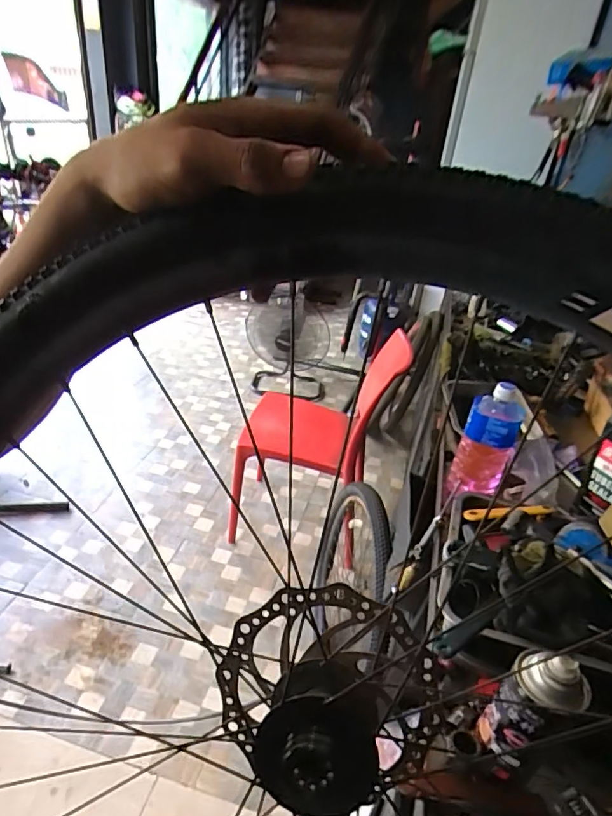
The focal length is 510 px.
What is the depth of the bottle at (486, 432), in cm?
86.6
